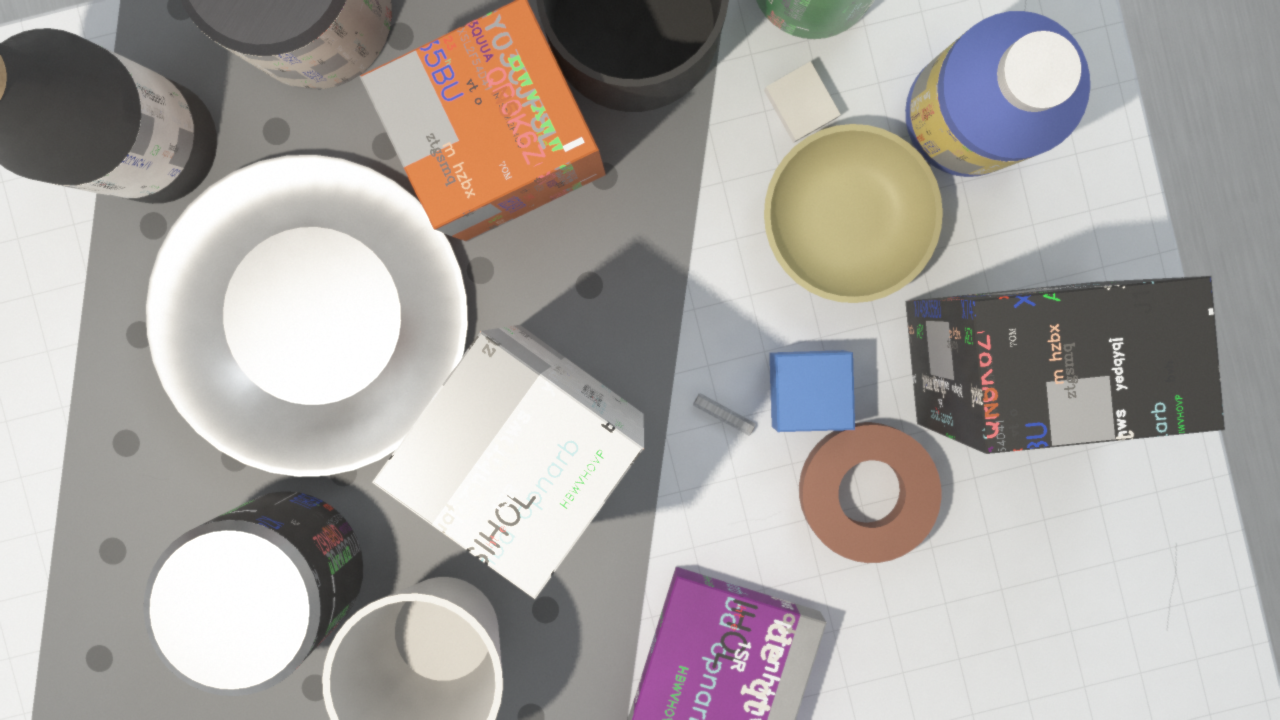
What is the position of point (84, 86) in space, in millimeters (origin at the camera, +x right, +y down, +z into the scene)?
(-211, -104, 598)

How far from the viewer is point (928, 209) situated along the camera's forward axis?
741 millimetres

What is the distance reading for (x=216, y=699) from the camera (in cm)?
76.6

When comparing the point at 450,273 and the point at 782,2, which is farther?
the point at 450,273

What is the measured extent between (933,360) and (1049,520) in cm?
12.1

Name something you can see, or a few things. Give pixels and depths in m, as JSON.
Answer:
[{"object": "can", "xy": [252, 592], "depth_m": 0.654}, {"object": "block", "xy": [812, 391], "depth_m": 0.726}]

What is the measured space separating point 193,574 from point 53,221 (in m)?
0.212

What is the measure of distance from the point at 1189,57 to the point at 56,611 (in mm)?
1207

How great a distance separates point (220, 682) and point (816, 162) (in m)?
0.357

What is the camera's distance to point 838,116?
29.43 inches

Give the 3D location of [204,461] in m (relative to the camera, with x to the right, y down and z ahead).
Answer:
(-0.211, 0.049, 0.762)

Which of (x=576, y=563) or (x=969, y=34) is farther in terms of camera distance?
(x=576, y=563)

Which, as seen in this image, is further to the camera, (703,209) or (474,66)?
(703,209)

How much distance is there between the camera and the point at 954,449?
30.02 inches

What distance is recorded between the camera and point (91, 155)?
0.614 m

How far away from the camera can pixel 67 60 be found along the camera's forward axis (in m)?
0.596

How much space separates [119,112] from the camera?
24.31 inches

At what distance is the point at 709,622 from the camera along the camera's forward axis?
2.412 ft
